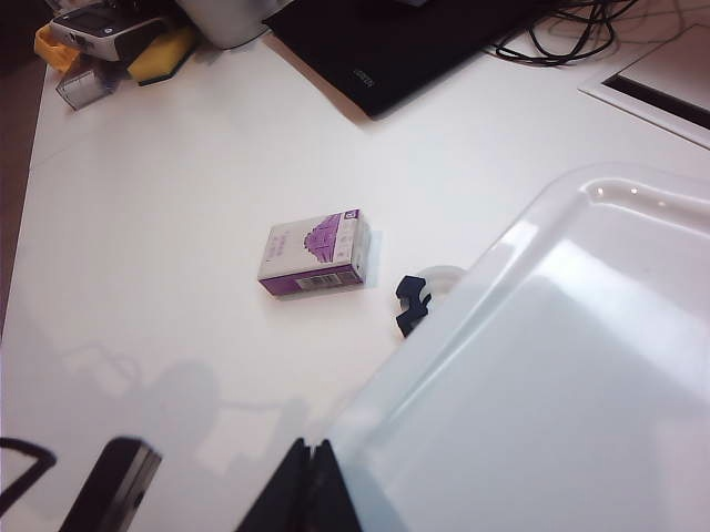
What's the biggest dimension of the purple box? (Unit: mm) No need to be exact. Answer in JSON.
Answer: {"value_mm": 78}
